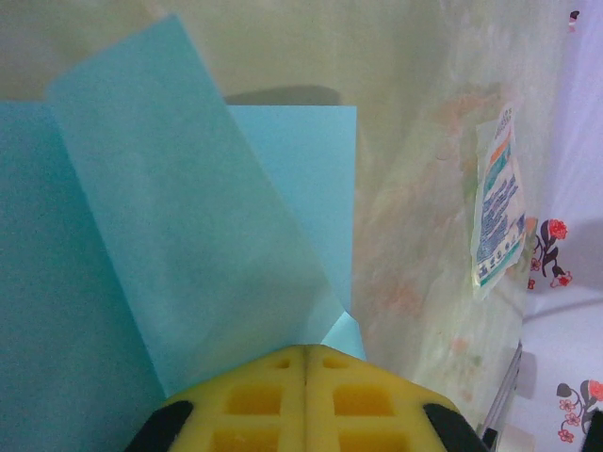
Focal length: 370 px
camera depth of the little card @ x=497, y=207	10 inches
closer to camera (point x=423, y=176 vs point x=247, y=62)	point x=247, y=62
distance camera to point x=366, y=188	5 inches
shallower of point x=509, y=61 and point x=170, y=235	point x=170, y=235
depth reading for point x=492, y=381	16 inches
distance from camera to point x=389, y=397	3 inches
